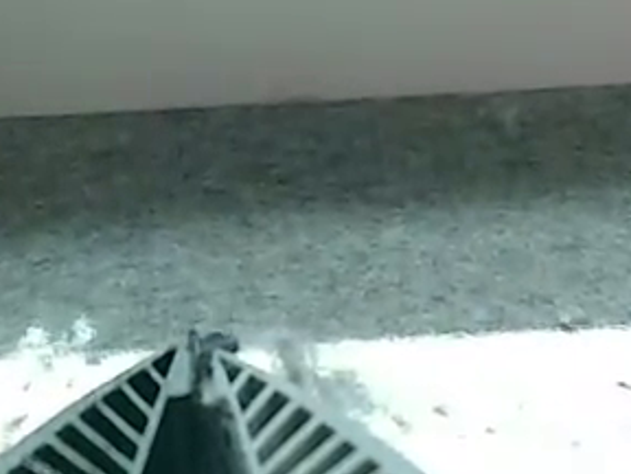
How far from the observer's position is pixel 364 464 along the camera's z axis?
10.3cm

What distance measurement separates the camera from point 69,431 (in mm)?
110

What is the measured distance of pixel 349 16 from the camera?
0.459 meters

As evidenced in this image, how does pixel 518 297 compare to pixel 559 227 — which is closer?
pixel 518 297

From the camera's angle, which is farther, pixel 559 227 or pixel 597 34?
pixel 597 34

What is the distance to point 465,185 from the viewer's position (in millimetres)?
416

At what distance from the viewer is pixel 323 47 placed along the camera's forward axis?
0.467 m

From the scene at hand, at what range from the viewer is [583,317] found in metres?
0.344

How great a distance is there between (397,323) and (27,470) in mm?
248

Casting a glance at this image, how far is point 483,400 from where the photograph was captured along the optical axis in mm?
311

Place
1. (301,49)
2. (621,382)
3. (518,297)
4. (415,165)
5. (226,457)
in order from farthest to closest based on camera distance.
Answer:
1. (301,49)
2. (415,165)
3. (518,297)
4. (621,382)
5. (226,457)

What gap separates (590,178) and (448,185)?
0.059 metres

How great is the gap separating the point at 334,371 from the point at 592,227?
0.130 m

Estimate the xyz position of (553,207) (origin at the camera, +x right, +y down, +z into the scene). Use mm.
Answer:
(95, -12, 401)

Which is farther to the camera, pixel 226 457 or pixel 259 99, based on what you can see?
pixel 259 99

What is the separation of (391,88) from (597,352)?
7.72 inches

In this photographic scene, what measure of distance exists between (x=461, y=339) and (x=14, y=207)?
0.636 ft

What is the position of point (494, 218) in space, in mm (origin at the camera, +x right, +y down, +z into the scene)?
(70, -7, 395)

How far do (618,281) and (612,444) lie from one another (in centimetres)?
8.1

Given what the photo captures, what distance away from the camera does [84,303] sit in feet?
1.155

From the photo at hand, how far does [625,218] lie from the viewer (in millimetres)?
394

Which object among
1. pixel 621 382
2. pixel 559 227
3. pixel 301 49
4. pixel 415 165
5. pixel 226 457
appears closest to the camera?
pixel 226 457

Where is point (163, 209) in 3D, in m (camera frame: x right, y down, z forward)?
(-0.063, -0.011, 0.403)
